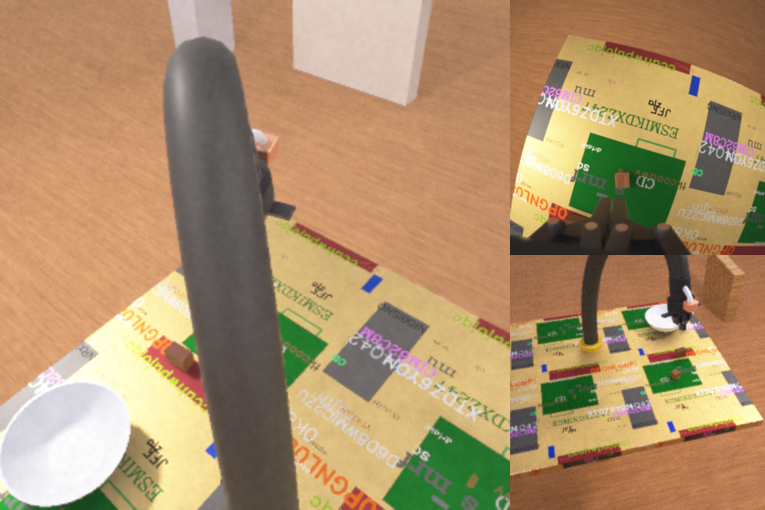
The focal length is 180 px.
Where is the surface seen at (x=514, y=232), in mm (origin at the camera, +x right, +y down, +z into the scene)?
(-261, 232, 266)

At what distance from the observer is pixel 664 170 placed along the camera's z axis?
0.988ft

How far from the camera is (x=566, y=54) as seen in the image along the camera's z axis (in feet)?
1.064

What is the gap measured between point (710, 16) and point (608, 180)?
162.5 cm

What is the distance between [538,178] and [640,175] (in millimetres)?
193

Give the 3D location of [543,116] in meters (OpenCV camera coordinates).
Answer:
(-0.181, -0.021, 0.304)

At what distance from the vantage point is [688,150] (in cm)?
30.8

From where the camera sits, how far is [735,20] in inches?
50.63

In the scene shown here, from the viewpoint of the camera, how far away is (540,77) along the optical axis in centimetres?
112.3

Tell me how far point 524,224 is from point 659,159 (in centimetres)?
30.6

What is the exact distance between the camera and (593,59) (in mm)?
325

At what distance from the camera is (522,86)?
3.635 ft

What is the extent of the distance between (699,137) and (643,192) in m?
0.141

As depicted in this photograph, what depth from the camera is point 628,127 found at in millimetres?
309

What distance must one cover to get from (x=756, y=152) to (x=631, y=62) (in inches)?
12.61

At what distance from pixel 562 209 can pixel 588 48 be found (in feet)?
1.059

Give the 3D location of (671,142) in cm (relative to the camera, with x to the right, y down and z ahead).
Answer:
(6.0, 2.6, 30.9)

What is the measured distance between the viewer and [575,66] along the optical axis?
321 millimetres
